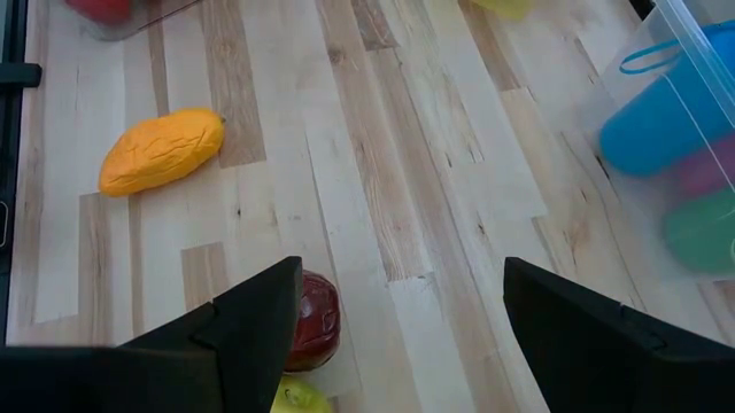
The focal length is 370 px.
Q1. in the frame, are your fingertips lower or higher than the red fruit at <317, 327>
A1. higher

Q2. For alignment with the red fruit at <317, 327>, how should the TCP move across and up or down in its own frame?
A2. left by 46 millimeters; down by 114 millimeters

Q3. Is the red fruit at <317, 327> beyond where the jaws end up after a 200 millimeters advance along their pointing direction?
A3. no

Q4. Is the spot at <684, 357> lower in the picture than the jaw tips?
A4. yes

